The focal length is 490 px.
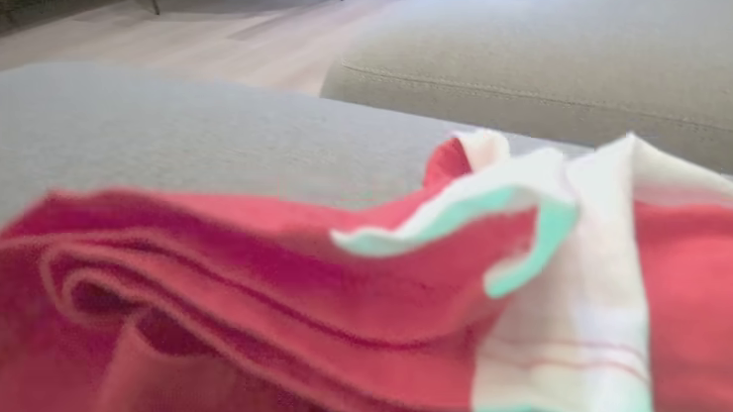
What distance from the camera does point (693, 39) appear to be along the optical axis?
1.540ft

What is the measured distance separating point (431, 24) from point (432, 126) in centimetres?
29.4

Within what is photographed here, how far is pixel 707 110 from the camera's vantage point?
0.384 meters

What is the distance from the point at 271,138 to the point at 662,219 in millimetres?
228

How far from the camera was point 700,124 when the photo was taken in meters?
0.382

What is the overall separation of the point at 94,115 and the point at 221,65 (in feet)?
4.393

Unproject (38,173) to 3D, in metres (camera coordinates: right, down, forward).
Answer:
(-0.159, -0.014, 0.276)

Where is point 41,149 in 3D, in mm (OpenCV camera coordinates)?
(-172, -28, 303)

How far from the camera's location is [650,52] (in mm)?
444

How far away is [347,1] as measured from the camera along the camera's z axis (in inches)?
87.52

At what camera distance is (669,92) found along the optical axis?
0.404 meters

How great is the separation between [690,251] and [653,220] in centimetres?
1.1

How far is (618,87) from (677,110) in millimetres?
55

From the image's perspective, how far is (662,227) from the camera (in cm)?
10.3

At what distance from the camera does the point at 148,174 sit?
26.2 centimetres

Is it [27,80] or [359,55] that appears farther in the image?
[359,55]

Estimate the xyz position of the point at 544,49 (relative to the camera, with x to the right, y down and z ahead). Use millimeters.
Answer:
(173, -154, 478)

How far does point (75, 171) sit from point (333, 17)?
6.226 feet

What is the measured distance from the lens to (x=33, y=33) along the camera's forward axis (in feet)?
6.789
